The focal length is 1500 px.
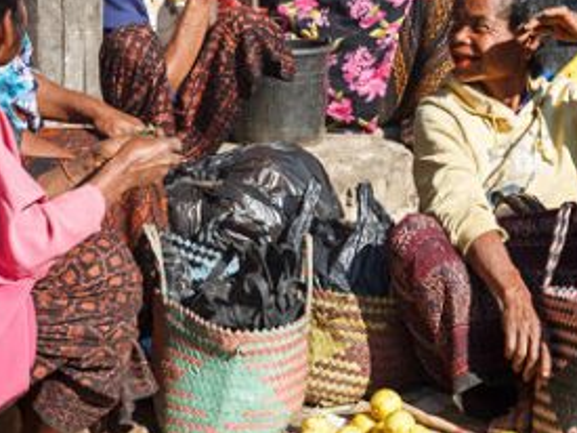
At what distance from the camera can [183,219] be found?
4481 millimetres

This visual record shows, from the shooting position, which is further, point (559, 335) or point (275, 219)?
point (275, 219)

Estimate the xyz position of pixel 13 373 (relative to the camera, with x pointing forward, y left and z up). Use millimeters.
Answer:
(3564, 643, -365)

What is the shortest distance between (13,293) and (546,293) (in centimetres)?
132

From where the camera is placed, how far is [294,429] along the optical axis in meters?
4.26

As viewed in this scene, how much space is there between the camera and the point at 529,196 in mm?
4173

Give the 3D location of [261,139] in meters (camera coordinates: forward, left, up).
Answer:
(5.84, 0.11, 0.30)

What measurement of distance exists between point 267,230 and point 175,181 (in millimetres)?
371

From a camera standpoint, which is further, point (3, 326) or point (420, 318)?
point (420, 318)

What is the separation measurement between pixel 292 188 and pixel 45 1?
0.99 meters

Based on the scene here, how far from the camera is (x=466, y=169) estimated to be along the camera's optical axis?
4162 mm

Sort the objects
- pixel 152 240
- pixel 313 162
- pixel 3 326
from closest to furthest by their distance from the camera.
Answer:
pixel 3 326
pixel 152 240
pixel 313 162

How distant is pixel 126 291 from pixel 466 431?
1.04 meters

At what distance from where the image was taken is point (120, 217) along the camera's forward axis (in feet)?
14.3

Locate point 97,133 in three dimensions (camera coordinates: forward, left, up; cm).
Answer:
(458, 58, 25)

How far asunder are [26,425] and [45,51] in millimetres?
1488

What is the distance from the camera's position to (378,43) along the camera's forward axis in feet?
20.4

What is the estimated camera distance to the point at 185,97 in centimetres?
533

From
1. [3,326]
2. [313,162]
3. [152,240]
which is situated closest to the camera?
[3,326]

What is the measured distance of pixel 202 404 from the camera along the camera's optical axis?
4042mm

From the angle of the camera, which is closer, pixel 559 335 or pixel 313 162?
pixel 559 335

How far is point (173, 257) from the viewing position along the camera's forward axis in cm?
423

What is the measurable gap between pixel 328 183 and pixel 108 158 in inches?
53.7
